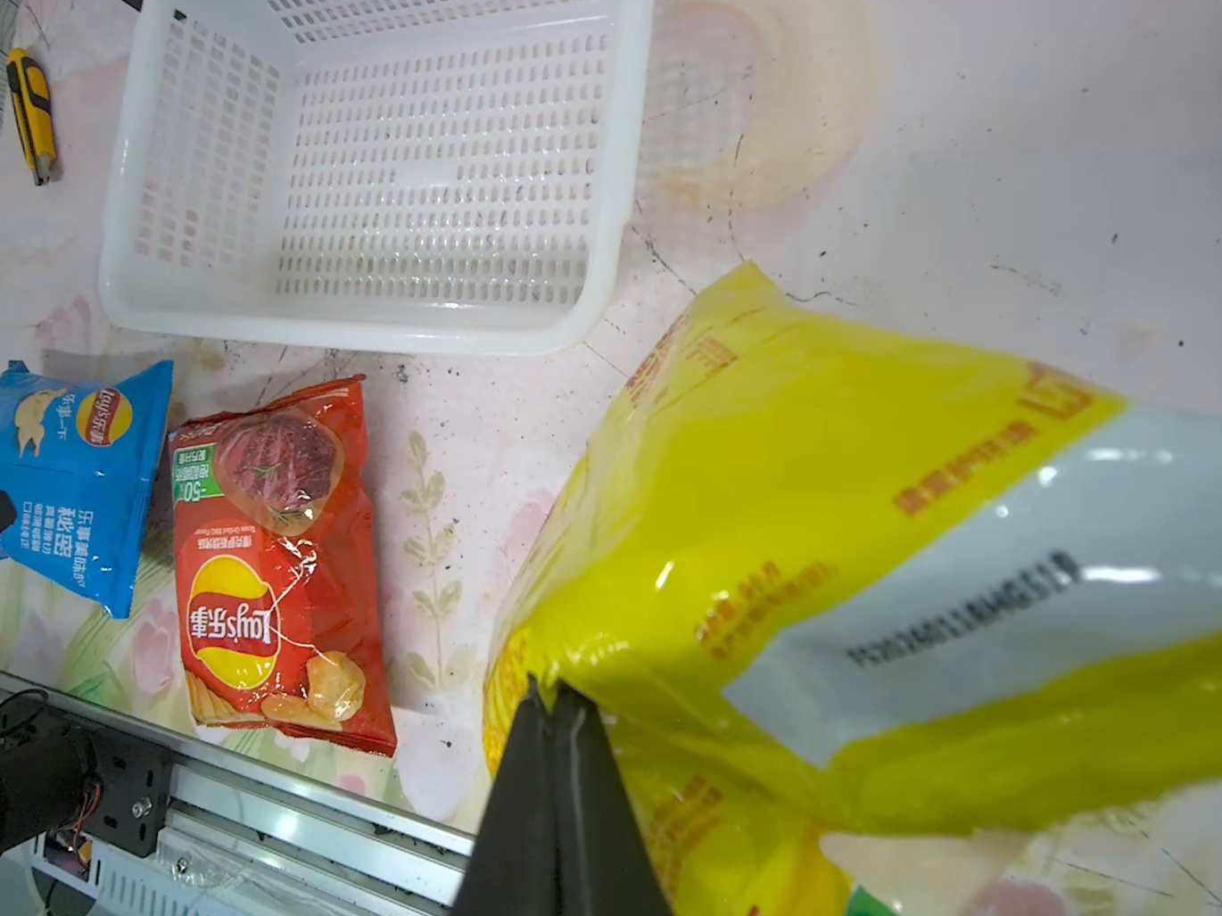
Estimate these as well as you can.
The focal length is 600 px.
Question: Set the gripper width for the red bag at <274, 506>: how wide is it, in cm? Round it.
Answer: 13 cm.

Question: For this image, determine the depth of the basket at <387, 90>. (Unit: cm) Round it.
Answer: 45 cm.

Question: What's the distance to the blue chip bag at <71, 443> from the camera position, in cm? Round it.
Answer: 44 cm.

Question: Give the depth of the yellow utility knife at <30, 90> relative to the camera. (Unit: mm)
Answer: 596 mm.

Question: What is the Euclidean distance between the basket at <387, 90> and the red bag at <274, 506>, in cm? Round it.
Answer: 29 cm.

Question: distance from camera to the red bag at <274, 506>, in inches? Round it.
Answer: 14 in.

